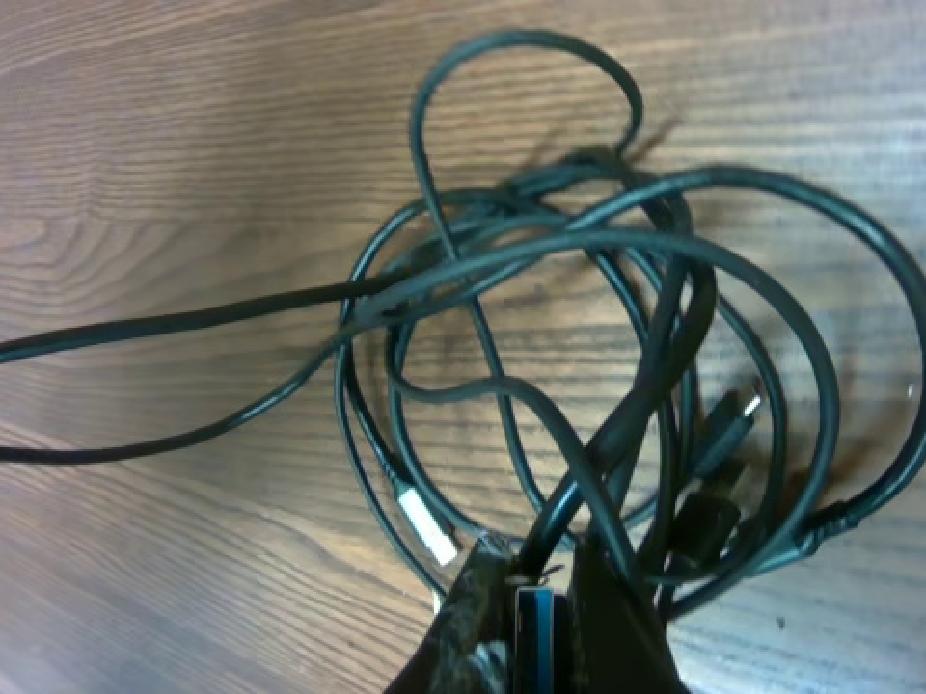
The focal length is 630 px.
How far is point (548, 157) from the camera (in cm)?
19.8
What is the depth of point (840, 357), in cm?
15.9
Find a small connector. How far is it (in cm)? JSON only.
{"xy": [438, 540], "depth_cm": 22.1}
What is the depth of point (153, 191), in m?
0.300
